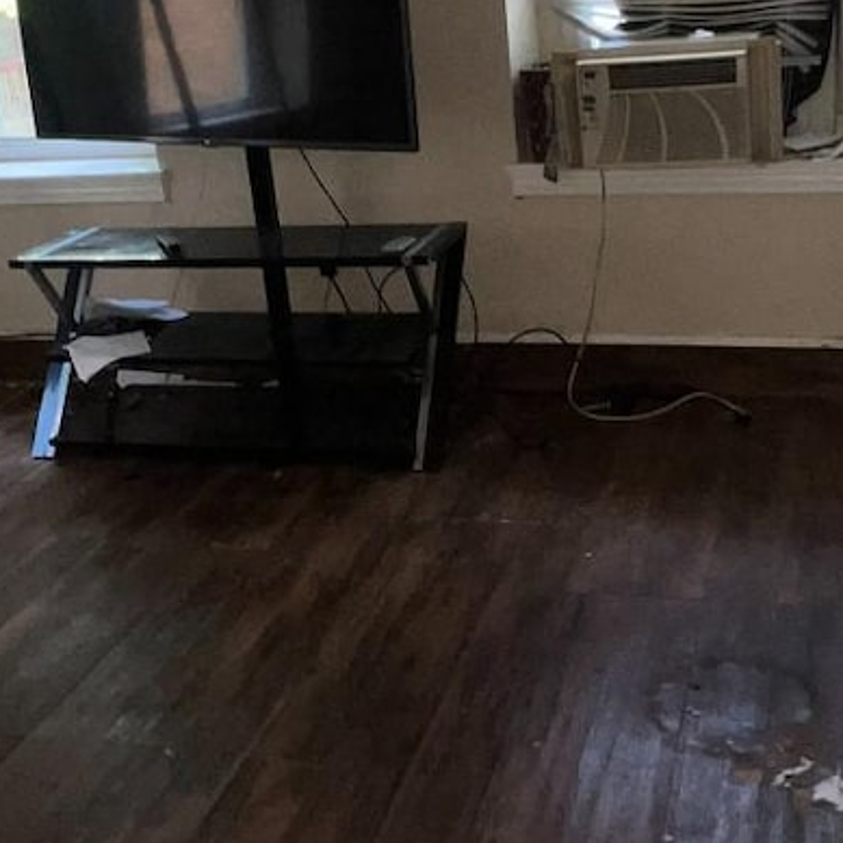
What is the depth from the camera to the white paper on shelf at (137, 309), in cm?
335.5
